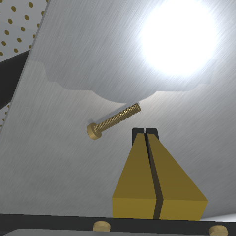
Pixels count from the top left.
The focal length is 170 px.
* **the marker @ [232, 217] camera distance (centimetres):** 22.7
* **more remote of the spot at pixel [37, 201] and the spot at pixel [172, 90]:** spot at pixel [37, 201]
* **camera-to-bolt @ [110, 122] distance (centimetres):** 14.8
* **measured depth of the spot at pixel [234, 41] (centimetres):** 12.0
